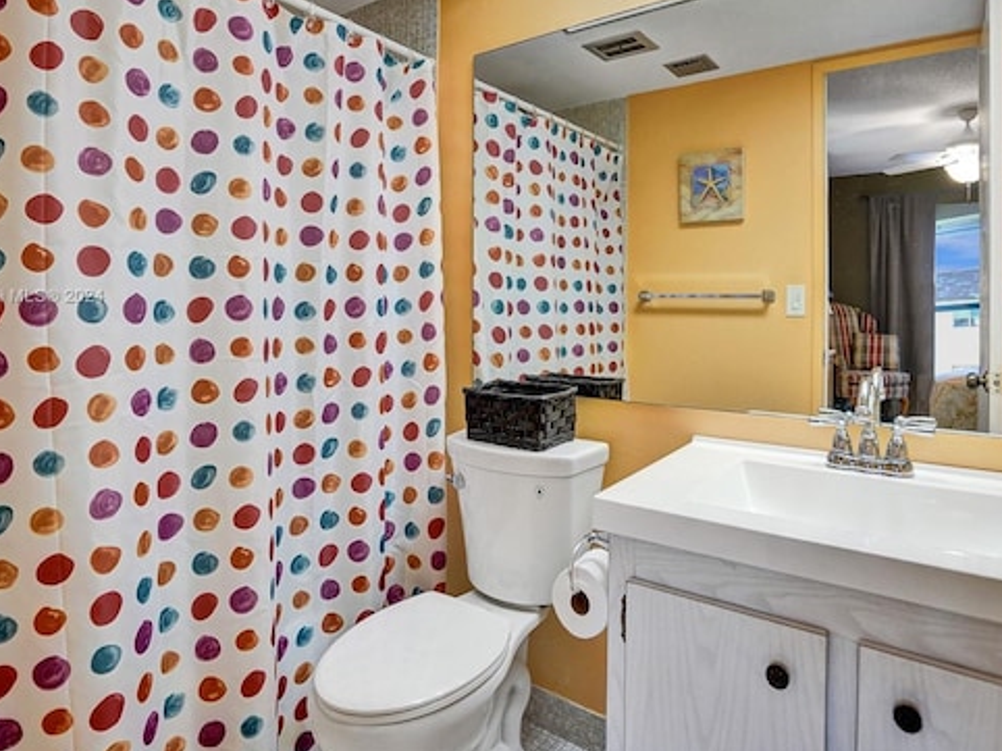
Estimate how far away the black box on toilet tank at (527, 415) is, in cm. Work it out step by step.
Endpoints: (465, 413), (576, 418)
True size ≈ 29.1 cm
Apparent size = √((576 - 465)² + (418 - 413)²) = 111 px
Focal length ≈ 630 px
Distance from the camera = focal length × true size / apparent size = 630 × 29.1 / 111 = 165.2 cm
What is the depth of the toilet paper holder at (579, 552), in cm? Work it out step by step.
Endpoints: (601, 535), (568, 584)
True size ≈ 12.9 cm
Apparent size = √((601 - 568)² + (584 - 535)²) = 59 px
Distance from the camera = focal length × true size / apparent size = 630 × 12.9 / 59 = 137.7 cm
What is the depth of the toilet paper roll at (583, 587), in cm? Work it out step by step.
Endpoints: (586, 549), (585, 640)
True size ≈ 19.7 cm
Apparent size = √((586 - 585)² + (640 - 549)²) = 91 px
Distance from the camera = focal length × true size / apparent size = 630 × 19.7 / 91 = 136.4 cm
